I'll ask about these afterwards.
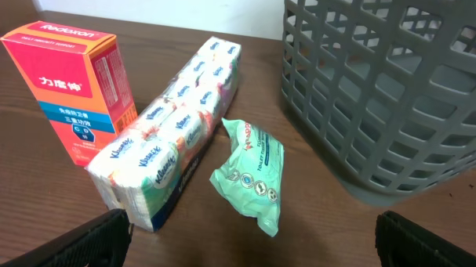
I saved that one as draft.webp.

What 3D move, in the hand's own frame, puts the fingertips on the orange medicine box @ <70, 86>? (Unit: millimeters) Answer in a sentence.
For the jaws to reach the orange medicine box @ <70, 86>, they need to travel 147 mm to the left, 17 mm up and 130 mm forward.
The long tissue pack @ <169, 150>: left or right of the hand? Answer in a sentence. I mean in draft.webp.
To center on the long tissue pack @ <169, 150>, the arm must translate left.
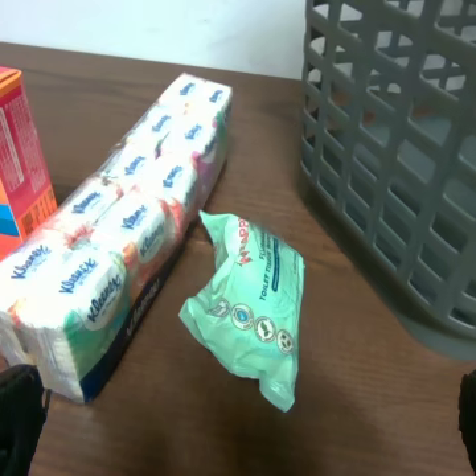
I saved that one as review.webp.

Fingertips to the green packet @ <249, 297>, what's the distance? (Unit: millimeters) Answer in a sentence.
Measured from the fingertips, the green packet @ <249, 297> is 141 mm away.
